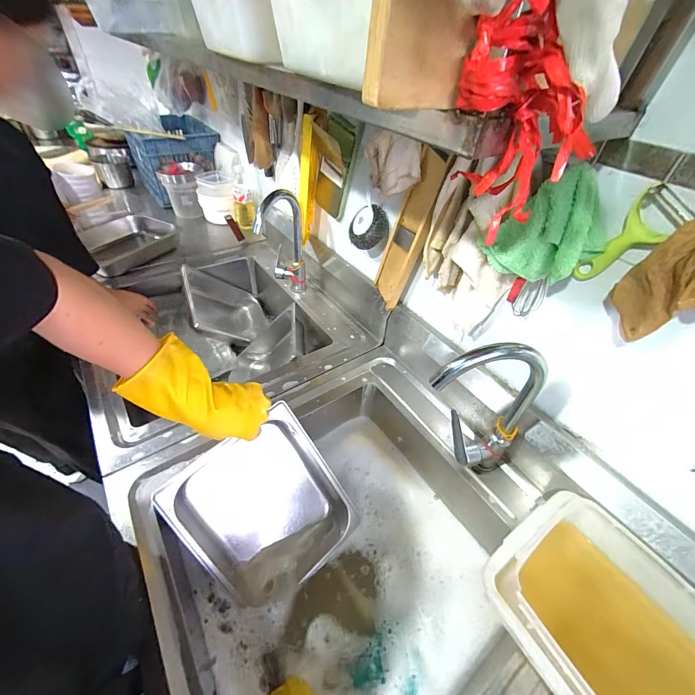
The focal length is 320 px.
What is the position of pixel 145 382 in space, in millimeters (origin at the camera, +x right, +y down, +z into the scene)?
(-274, 48, 440)

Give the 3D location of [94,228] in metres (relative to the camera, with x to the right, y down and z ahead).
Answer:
(-0.849, -0.401, 1.092)

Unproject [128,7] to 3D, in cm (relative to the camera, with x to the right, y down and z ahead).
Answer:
(-45.2, -70.1, 67.1)

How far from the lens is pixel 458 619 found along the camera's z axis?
0.580m

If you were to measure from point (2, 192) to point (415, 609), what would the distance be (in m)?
1.046

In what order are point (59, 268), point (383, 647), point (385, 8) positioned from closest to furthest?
point (385, 8) < point (59, 268) < point (383, 647)

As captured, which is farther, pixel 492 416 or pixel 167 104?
pixel 167 104

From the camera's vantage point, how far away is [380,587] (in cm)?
61.4

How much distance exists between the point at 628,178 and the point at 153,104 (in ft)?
5.393

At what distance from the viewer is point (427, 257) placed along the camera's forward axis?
62.7cm

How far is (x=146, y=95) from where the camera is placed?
1.293 metres

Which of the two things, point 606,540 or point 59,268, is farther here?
point 606,540

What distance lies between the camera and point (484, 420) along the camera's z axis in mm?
657

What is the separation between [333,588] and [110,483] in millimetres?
447

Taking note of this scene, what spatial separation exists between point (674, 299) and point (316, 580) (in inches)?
27.46

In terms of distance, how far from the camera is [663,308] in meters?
0.357

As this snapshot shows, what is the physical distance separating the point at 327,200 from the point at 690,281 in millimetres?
748

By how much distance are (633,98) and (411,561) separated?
2.513 feet

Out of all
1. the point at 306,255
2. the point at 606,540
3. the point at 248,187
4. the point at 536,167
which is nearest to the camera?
the point at 536,167

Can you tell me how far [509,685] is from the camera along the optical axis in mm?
420

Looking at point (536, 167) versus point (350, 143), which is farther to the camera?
point (350, 143)

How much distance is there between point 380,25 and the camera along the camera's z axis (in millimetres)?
180

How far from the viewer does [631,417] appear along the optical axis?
19.88 inches
